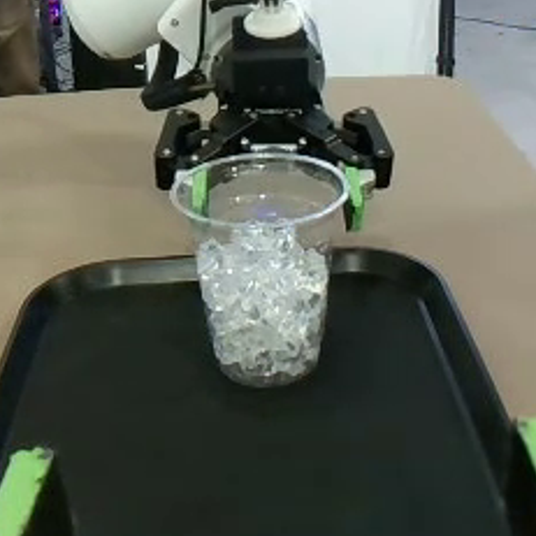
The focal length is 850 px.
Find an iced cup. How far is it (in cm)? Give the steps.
Pixel: (263, 214)
Opposite edges: (259, 154), (259, 384)
Size in the image = 384 - 154 = 230 px
Actual size ≈ 12.2 cm
Depth = focal length · actual size / size in the image = 850 · 12.2 / 230 = 45.1 cm
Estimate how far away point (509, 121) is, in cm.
329.1
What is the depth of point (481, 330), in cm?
44.6
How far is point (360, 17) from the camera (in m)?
2.428
